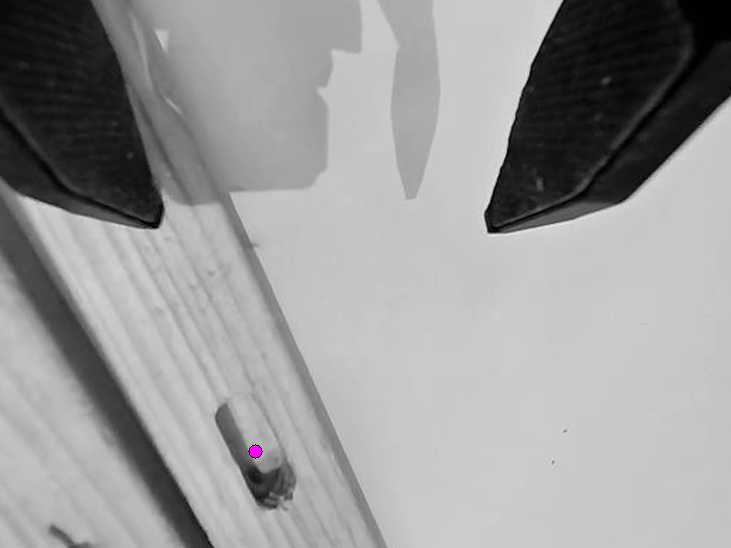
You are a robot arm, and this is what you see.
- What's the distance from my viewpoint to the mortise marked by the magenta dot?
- Its depth is about 4.5 in.
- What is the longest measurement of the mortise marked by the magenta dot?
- I make the mortise marked by the magenta dot about 1.3 in.
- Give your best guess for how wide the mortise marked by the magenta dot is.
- Looks like 0.5 in.
